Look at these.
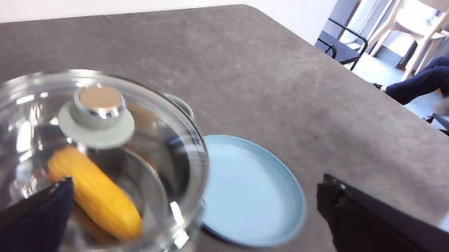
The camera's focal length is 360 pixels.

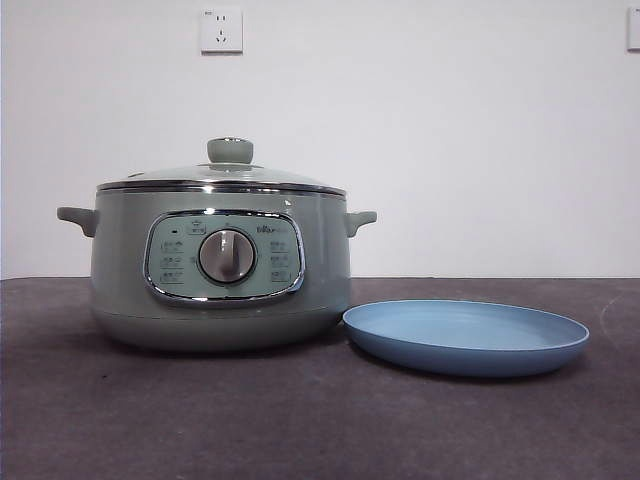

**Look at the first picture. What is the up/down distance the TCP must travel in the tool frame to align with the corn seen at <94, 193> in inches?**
down: 5.5

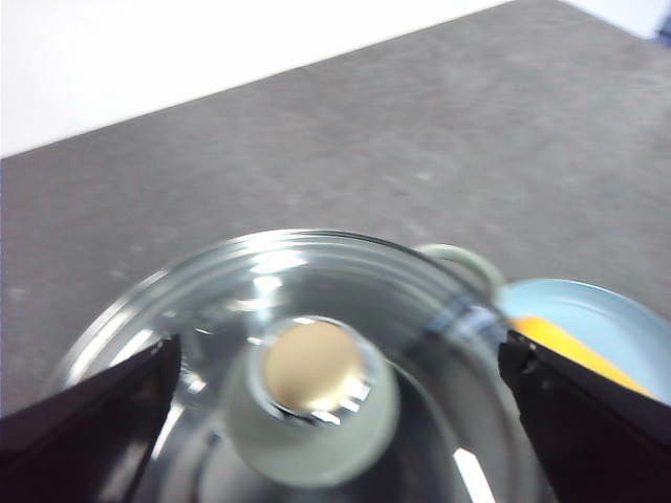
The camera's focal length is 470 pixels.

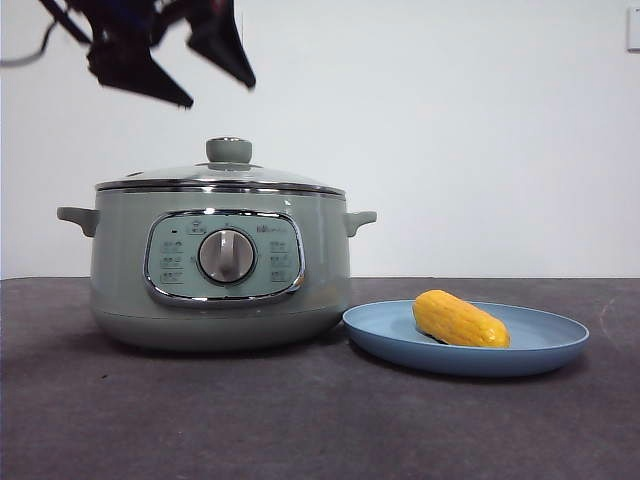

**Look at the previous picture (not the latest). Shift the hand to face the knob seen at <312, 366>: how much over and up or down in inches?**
left: 0.4, down: 1.2

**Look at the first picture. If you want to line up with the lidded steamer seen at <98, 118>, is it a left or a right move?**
left

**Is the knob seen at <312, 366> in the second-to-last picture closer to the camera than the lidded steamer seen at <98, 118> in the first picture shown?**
yes

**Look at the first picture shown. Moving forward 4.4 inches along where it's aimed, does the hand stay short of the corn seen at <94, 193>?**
yes

